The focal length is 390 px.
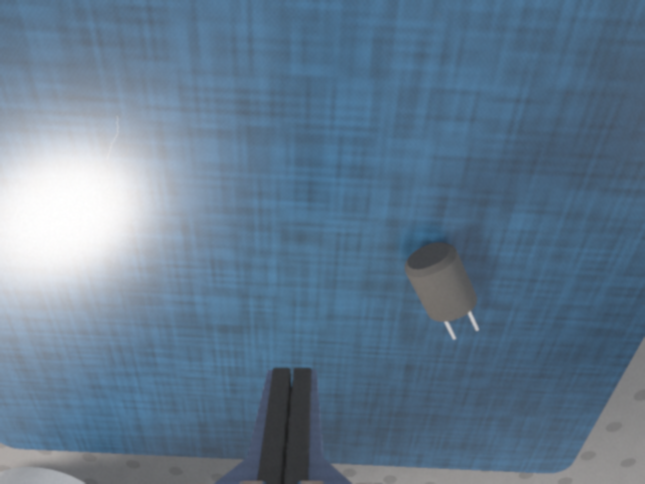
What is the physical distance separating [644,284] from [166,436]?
1.020ft

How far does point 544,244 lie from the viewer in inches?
7.75

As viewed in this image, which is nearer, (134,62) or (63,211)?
(134,62)

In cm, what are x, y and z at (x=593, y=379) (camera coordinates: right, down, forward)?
(16.8, 8.5, 24.0)

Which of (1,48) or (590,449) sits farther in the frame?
(590,449)

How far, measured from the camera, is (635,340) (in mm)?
225

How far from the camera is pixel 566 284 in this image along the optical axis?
0.208 metres

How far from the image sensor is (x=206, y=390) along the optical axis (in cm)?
25.0

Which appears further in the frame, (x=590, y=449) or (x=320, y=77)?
(x=590, y=449)

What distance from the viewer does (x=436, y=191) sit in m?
0.185

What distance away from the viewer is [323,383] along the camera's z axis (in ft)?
0.805

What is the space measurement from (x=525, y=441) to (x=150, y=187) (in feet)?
0.950

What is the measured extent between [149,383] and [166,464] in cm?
8.7

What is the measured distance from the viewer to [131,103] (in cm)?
16.8

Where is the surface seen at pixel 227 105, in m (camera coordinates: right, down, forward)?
(-0.041, -0.059, 0.168)

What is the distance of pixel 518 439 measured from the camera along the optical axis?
26.7 centimetres

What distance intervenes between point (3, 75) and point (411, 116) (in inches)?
6.89
